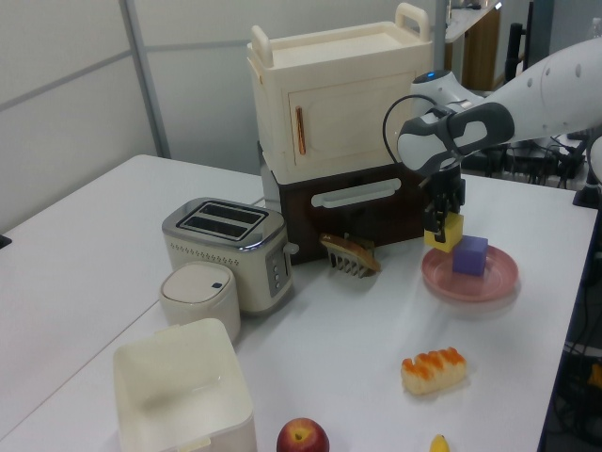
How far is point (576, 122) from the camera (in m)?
0.731
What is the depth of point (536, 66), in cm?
76.7
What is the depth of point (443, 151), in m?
0.907
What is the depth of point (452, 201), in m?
1.186
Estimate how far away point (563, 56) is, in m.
0.718
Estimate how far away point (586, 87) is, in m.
0.681
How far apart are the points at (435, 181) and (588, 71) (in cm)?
46.6
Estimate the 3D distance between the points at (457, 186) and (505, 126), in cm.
34.6
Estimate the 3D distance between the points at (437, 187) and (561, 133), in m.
0.370
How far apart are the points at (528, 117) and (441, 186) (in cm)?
36.1
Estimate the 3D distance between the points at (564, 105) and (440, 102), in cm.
32.0
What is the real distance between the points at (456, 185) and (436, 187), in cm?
3.9
